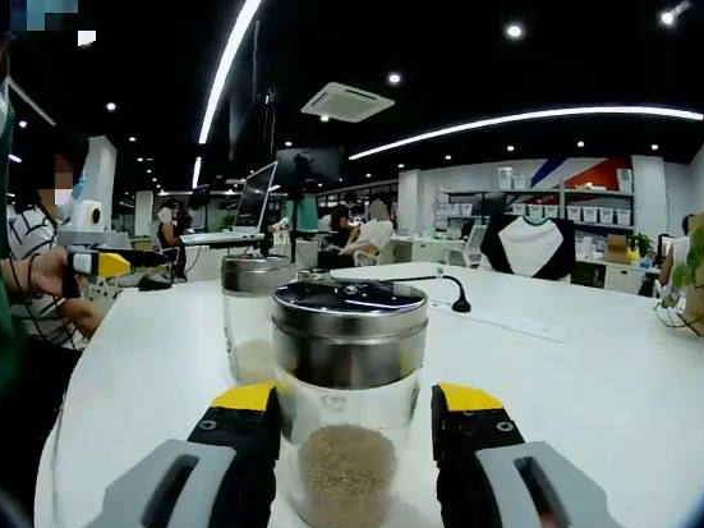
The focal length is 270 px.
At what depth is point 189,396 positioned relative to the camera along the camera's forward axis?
18.6cm

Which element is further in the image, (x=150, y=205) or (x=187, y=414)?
(x=150, y=205)

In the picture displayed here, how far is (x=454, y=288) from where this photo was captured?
2.210ft

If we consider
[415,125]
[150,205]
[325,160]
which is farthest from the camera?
[150,205]

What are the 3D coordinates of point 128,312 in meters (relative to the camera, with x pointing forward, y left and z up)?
(0.365, 0.413, -0.088)

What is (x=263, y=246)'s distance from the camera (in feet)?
2.84

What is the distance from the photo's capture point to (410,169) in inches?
236.73

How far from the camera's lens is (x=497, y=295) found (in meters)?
0.59

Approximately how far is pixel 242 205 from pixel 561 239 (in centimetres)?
137.9

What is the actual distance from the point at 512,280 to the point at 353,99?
2885mm

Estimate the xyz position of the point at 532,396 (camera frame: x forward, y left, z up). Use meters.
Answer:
(0.188, -0.168, -0.124)

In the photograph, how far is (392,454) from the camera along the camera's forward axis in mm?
81

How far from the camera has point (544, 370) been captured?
23.0 cm

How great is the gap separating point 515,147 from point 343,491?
5666 mm

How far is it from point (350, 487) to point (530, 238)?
125.8 cm

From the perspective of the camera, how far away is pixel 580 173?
3308 mm

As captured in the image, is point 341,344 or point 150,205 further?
point 150,205

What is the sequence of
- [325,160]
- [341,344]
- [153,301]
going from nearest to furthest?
[341,344], [153,301], [325,160]

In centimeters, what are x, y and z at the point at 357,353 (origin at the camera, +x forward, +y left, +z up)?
(7.0, -0.1, -2.4)

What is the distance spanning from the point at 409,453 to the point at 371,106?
354.9 centimetres

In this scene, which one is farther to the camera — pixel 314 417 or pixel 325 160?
pixel 325 160

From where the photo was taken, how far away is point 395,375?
0.245ft

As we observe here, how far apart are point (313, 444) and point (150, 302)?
0.55 meters
